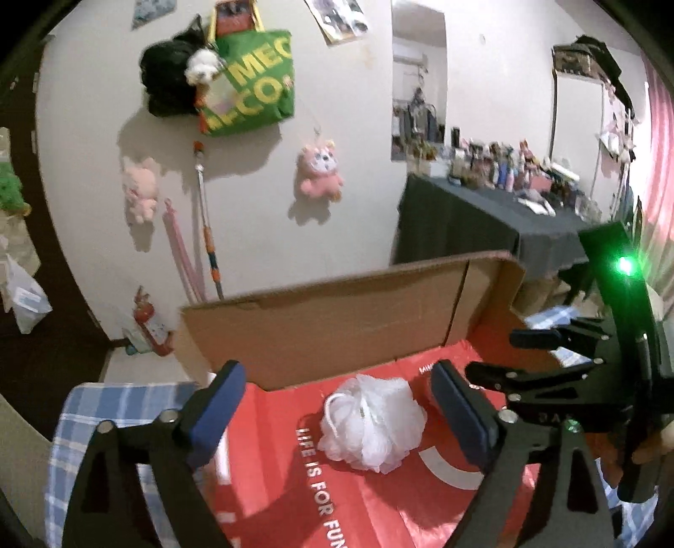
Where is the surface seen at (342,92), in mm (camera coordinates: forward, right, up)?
(816, 18, 809)

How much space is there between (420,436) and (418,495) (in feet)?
0.208

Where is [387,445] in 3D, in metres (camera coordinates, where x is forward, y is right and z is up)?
(0.180, 0.040, -0.124)

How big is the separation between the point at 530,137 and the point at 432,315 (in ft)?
5.675

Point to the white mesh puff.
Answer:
[371, 426]

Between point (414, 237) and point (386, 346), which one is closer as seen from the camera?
point (386, 346)

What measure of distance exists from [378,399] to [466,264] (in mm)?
165

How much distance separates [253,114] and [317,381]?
80.6cm

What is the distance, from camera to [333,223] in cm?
116.8

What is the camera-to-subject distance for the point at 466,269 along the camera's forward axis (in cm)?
25.2

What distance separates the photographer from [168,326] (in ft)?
4.020

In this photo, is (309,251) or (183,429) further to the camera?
(309,251)

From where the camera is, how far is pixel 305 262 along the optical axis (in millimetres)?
1253

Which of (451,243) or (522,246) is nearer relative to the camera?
(522,246)

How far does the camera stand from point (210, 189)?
2.999 ft

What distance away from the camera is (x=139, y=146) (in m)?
0.688

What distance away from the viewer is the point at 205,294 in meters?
1.184

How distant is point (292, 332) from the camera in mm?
234
